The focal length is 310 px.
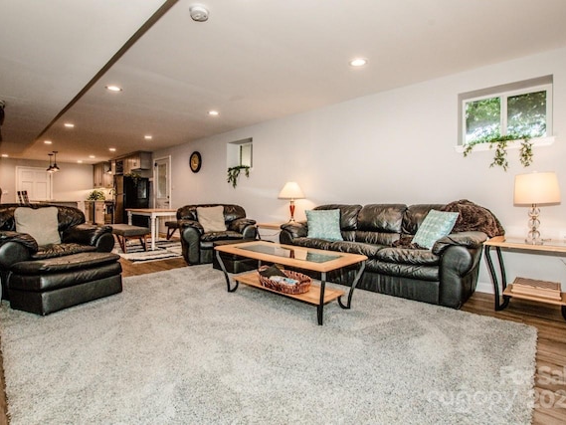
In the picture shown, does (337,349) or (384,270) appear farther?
(384,270)

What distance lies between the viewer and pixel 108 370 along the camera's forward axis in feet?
5.92

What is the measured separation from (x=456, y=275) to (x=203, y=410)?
2334mm

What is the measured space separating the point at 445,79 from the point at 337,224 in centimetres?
213

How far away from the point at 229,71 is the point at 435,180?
107 inches

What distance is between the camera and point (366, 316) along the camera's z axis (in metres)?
2.64

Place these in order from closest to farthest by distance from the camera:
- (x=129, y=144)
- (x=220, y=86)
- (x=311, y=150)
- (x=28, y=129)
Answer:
(x=220, y=86) → (x=311, y=150) → (x=28, y=129) → (x=129, y=144)

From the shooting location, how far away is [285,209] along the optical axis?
17.9 feet

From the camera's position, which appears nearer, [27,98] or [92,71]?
[92,71]

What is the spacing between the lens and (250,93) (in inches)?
164

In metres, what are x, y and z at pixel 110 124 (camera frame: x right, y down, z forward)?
(-3.21, -1.63, 5.86)

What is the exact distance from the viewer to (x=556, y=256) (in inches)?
120

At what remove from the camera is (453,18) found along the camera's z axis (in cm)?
244

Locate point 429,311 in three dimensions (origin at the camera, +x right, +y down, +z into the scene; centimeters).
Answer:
(129, 87, 275)

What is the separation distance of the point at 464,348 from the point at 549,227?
73.8 inches

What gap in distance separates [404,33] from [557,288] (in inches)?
99.3

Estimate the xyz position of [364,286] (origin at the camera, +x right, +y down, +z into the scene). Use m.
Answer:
(0.88, 0.80, 3.38)

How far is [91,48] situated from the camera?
108 inches

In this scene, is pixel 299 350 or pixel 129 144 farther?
pixel 129 144

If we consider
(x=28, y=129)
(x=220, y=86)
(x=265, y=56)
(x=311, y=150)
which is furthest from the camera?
(x=28, y=129)

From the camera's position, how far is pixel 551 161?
119 inches

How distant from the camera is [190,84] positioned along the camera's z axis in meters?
3.84

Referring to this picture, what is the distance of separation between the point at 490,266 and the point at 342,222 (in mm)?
1773
